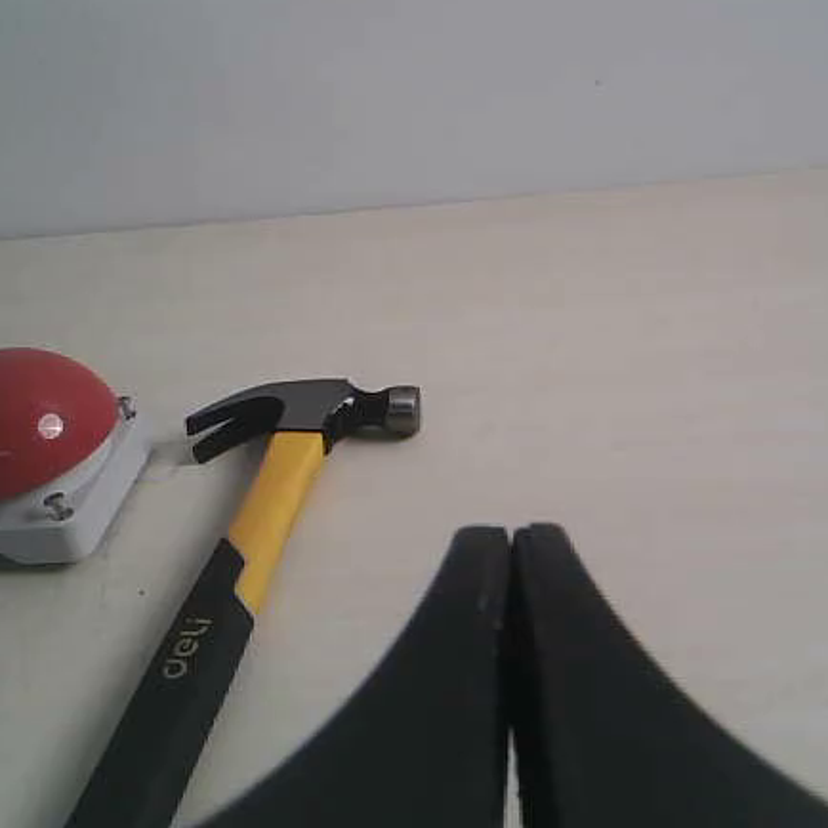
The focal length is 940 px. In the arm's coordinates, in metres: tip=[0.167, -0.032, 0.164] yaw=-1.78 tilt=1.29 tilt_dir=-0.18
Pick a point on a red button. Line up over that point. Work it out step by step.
Red button: at (10, 418)
Spot straight below the gripper: below the image
Offset right in the image ≈ -0.217 m
Offset up in the image ≈ 0.222 m
Image right, in the arm's axes = (cos(yaw), sin(yaw)) = (cos(-1.78), sin(-1.78)) = (-0.208, -0.978)
Image up, in the arm's axes = (-sin(yaw), cos(yaw)) = (0.978, -0.208)
Move = offset right × image right + offset up × image up = -0.217 × (-0.208, -0.978) + 0.222 × (0.978, -0.208) = (0.262, 0.166) m
Goal = tip + move = (0.167, -0.032) + (0.262, 0.166) = (0.429, 0.134) m
Distance to move = √(0.262² + 0.166²) = 0.310 m
Already lined up (within 0.02 m)? 0.310 ≥ 0.02, so no
